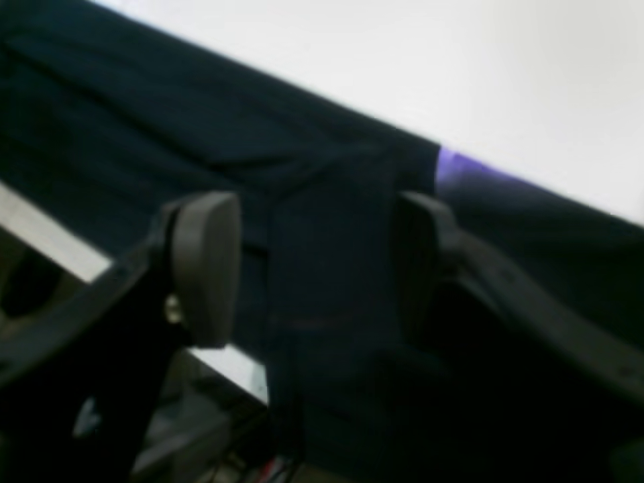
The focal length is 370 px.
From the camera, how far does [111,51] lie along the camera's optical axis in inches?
13.43

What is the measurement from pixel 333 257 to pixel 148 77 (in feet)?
0.78

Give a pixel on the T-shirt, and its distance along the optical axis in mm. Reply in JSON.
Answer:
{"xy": [316, 221], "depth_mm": 269}

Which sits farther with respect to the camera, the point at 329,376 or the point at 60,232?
the point at 60,232

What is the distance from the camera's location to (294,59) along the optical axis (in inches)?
11.55

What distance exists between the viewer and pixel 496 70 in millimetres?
257

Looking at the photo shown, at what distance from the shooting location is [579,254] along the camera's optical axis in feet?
0.75

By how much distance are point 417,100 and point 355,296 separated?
0.15 m

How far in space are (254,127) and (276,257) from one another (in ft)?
0.35

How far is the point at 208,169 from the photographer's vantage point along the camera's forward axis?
0.29 meters

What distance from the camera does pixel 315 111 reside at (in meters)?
0.28

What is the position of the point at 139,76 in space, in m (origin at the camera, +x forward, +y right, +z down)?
(0.326, -0.165, -0.149)

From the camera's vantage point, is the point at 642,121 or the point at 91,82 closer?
the point at 642,121

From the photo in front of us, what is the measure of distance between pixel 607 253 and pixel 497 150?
0.09 meters

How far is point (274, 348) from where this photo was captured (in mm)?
249

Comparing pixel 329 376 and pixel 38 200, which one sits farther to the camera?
pixel 38 200

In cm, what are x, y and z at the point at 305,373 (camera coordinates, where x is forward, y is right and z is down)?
(24.4, -1.1, 8.8)

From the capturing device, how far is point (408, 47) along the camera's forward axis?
0.896 feet
